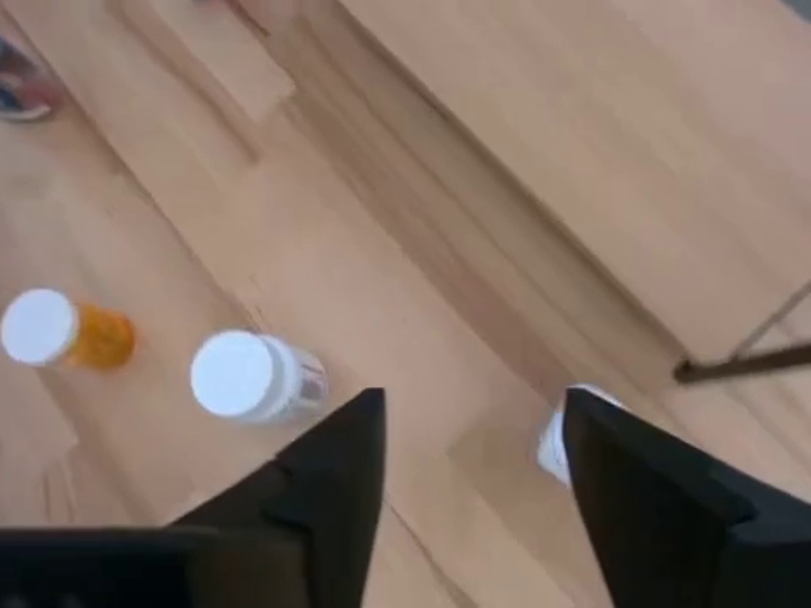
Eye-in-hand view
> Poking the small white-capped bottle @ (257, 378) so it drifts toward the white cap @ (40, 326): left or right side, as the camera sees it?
right
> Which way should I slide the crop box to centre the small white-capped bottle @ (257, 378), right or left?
left
